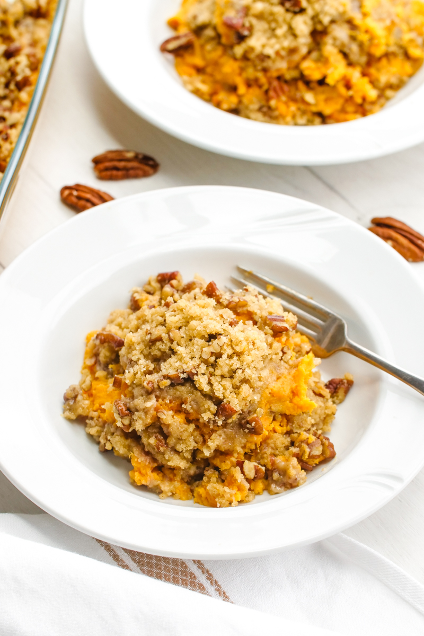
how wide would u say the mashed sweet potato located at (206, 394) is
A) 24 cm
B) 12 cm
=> B
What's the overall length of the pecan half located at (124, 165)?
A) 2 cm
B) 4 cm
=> B
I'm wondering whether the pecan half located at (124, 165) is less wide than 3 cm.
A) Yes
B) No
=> A
